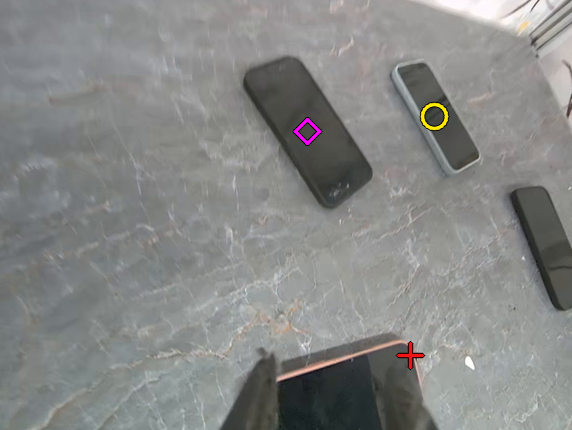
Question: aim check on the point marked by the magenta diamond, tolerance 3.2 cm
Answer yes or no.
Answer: no

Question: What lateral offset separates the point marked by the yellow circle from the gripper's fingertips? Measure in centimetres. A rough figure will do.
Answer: 14 cm to the right

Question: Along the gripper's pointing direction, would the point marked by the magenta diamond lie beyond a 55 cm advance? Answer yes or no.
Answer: no

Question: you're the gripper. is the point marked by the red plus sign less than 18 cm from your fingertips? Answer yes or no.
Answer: no

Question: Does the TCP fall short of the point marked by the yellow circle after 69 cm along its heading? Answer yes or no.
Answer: no

